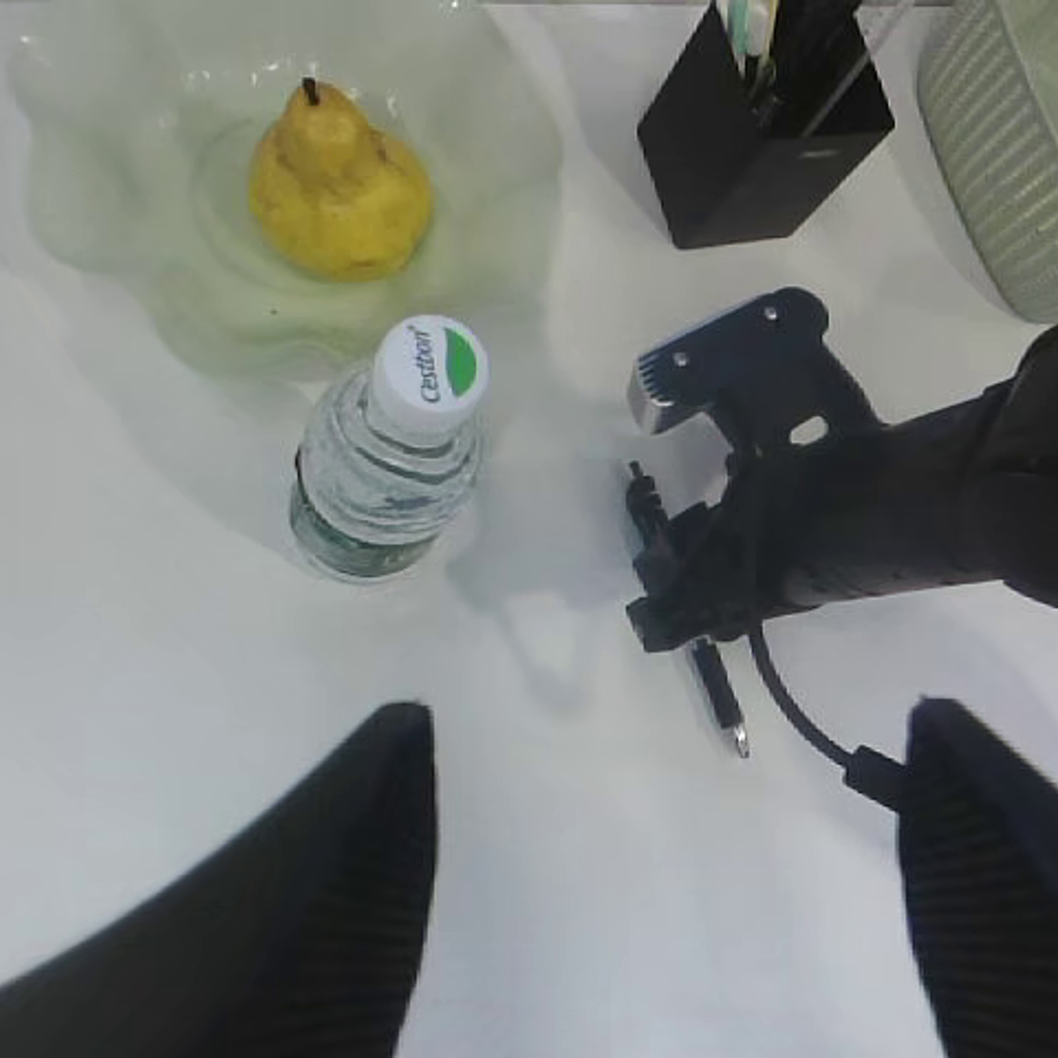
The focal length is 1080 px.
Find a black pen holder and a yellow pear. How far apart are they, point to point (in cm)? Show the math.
Black pen holder: pixel (761, 144), depth ≈ 48.2 cm
Yellow pear: pixel (338, 188), depth ≈ 43.8 cm
Difference across the image ≈ 17.8 cm
Depth difference = 48.2 - 43.8 = 4.4 cm
Straight-line distance = √(difference across the image² + depth difference²) = √(17.8² + 4.4²) = 18.3 cm
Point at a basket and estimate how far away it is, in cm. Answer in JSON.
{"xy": [1048, 133], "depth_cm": 56.2}
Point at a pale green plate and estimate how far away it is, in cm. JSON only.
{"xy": [111, 241], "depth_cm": 43.2}
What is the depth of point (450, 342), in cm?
31.4
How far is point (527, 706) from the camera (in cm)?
47.2
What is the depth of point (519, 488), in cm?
49.9
